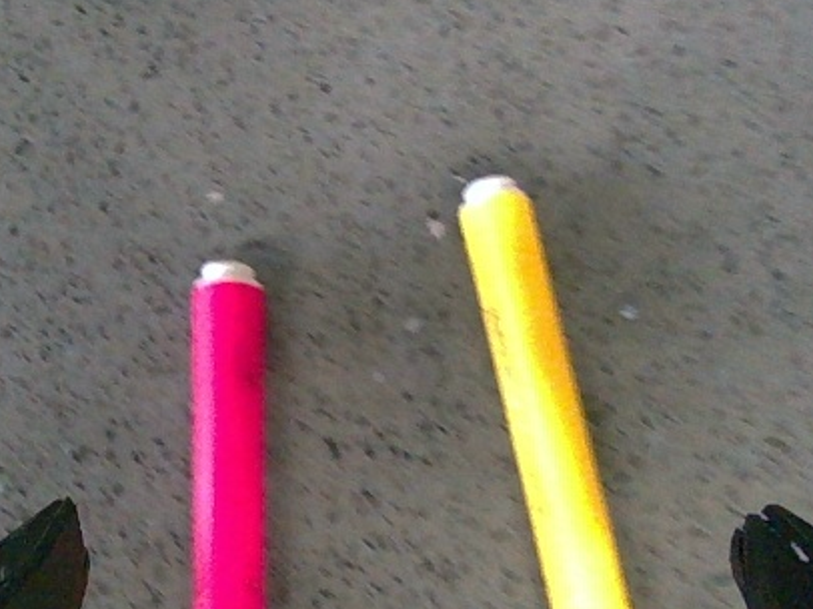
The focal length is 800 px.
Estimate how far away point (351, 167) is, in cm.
19.4
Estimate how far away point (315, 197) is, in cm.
19.3
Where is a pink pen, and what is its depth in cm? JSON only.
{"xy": [225, 293], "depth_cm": 17.8}
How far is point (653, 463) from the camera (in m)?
0.172
